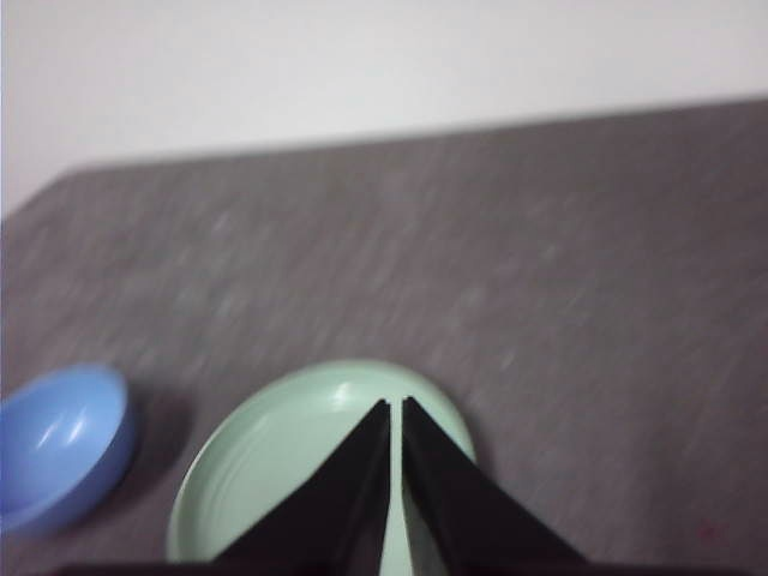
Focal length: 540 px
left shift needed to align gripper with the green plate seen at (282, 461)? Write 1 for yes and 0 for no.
1
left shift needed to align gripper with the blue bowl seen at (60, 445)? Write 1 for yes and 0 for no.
1
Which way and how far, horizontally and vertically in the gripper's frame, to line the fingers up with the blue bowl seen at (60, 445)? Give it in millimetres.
Aligning the claw with the blue bowl seen at (60, 445) in the end effector's frame takes 271 mm to the left and 209 mm down.
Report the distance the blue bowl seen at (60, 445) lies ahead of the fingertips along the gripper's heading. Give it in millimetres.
In the gripper's forward direction, the gap from the tips to the blue bowl seen at (60, 445) measures 261 mm.
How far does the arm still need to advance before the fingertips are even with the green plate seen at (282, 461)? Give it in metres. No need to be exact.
For the fingertips to be even with the green plate seen at (282, 461), the arm must advance 0.21 m.
